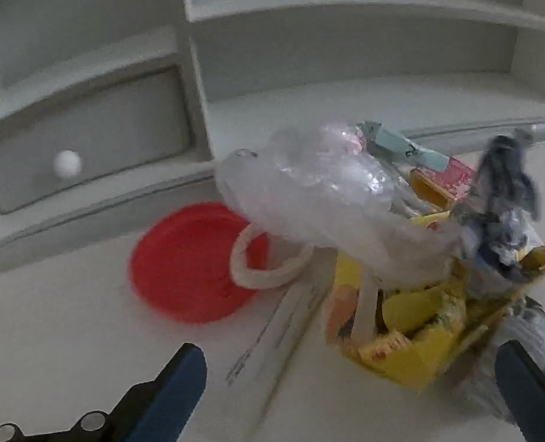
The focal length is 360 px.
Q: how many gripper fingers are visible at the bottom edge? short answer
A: two
Q: Order the red round lid at pixel x=186, y=269 and the small drawer at pixel x=80, y=146 by distance to the camera: which is closest?
A: red round lid
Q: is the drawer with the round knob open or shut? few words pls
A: shut
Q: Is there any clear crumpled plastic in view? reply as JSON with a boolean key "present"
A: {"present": true}
